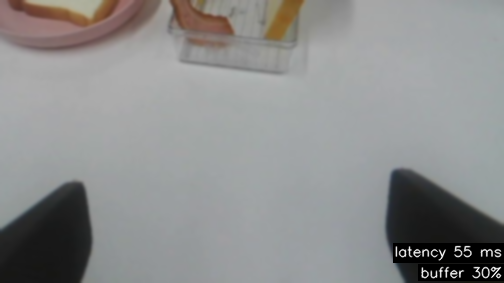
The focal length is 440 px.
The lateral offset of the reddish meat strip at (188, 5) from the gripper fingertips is 3.8cm left.
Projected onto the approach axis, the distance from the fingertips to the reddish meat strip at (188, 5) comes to 36.7cm.
